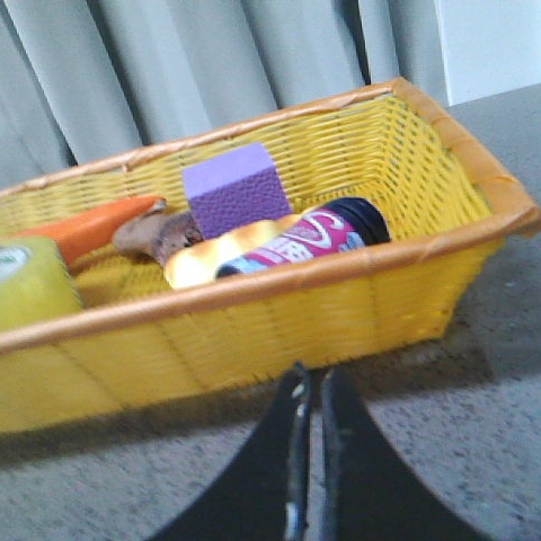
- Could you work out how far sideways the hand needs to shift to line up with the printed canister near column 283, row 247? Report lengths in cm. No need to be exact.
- 1 cm to the left
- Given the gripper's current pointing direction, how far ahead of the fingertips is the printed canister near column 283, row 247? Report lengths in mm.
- 137 mm
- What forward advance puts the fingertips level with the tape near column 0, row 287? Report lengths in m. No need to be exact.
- 0.18 m
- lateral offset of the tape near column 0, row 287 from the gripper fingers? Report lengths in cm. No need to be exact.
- 17 cm to the left
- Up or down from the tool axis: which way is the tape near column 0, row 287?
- down
